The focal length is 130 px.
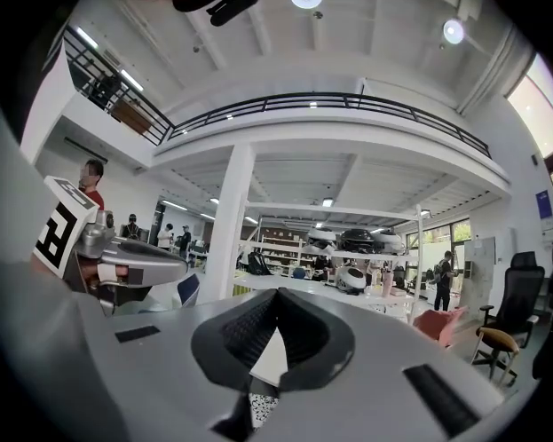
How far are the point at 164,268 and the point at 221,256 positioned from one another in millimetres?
1331

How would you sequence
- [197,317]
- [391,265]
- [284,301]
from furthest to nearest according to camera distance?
[391,265] → [284,301] → [197,317]

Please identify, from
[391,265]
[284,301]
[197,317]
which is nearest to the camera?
[197,317]

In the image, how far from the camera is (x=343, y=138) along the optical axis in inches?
49.06

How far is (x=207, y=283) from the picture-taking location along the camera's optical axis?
1.333 meters

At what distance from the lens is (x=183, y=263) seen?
0.149 meters

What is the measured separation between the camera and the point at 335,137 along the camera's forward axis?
1264mm

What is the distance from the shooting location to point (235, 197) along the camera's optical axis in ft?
4.593

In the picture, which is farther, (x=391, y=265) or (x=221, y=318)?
(x=391, y=265)

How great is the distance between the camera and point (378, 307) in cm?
108.9

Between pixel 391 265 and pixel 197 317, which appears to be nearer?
pixel 197 317

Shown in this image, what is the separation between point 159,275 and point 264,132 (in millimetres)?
1762

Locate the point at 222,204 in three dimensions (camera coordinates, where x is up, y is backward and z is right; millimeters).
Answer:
(184, -1432, -604)

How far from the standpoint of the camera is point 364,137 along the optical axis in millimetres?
1198

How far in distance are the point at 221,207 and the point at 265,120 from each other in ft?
3.847

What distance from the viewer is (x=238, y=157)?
4.875 ft

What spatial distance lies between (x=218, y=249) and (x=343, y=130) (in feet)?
6.295

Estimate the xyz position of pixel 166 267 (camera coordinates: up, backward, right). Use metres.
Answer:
(-0.054, -0.127, -0.129)

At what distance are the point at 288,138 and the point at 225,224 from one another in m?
1.183

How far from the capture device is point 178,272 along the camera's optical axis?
13.9 centimetres

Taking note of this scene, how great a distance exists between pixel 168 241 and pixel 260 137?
3.859m

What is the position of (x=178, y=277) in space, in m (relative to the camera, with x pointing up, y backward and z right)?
(-0.071, -0.140, -0.123)
